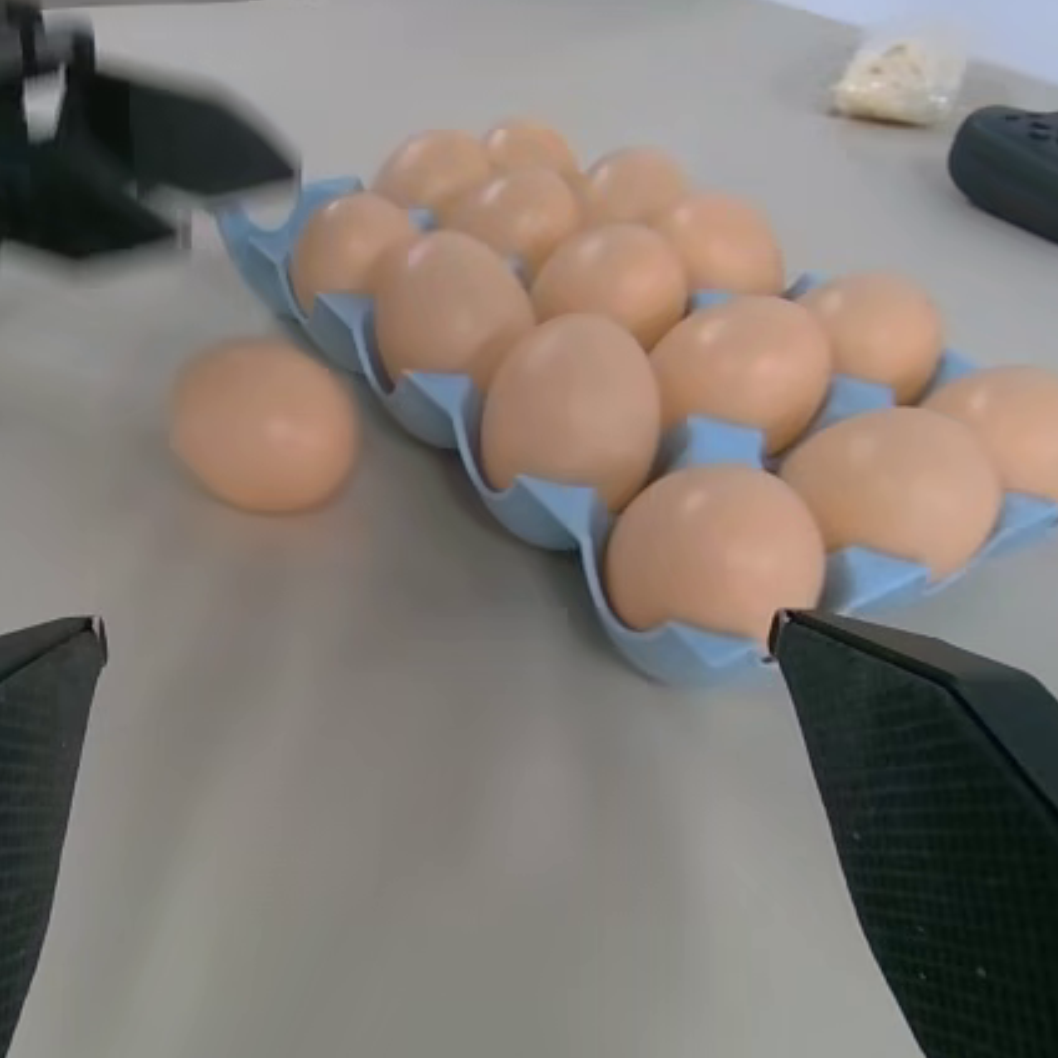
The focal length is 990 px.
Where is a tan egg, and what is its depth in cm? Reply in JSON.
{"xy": [715, 548], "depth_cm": 18.4}
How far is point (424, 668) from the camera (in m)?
0.224
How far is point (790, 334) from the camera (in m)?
0.230
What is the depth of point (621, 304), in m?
0.256
